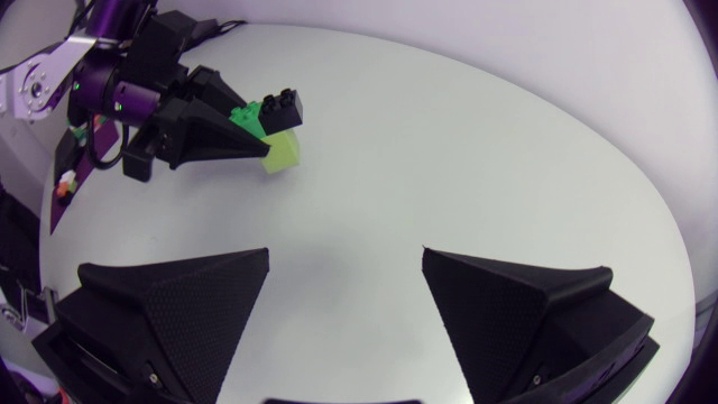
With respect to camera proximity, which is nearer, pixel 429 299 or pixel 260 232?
pixel 429 299

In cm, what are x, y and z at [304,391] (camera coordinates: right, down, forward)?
(-3.9, 17.3, 16.6)

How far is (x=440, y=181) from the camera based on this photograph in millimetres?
272

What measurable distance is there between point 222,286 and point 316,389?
171 mm

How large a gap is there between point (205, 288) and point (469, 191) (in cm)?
26.6

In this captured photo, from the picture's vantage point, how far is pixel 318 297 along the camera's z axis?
215 millimetres

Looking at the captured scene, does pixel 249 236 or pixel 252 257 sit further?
pixel 249 236

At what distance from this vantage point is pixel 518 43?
32.1 cm

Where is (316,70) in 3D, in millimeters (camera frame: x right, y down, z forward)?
(-59, -216, 428)

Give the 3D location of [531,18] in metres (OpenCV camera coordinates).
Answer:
(0.301, -0.282, 0.269)

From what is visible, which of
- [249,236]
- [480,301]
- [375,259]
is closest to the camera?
[480,301]

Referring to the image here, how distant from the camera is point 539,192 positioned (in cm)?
25.0

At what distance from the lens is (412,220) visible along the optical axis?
250 millimetres

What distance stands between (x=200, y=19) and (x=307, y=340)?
129.0cm

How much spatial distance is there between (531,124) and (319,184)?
0.331 metres

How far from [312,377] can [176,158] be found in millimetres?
211

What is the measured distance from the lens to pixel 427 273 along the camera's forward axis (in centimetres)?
10.5

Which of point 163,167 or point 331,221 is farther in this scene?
point 163,167

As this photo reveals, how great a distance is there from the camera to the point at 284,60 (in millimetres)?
471

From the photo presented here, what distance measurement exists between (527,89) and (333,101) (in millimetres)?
370

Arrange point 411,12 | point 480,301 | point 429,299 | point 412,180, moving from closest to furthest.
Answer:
point 480,301 → point 429,299 → point 412,180 → point 411,12

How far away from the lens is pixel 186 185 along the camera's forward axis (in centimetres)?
30.6

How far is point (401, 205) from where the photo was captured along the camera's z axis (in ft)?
0.854
